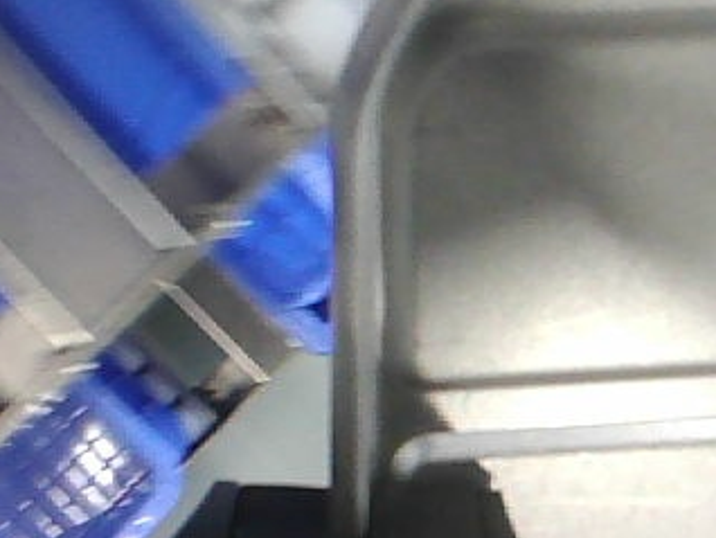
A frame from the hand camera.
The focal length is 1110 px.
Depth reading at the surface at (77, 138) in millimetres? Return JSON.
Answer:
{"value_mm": 317}
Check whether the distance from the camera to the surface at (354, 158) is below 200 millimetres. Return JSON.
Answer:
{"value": true}
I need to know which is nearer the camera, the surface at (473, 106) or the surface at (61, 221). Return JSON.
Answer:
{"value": "surface at (473, 106)"}
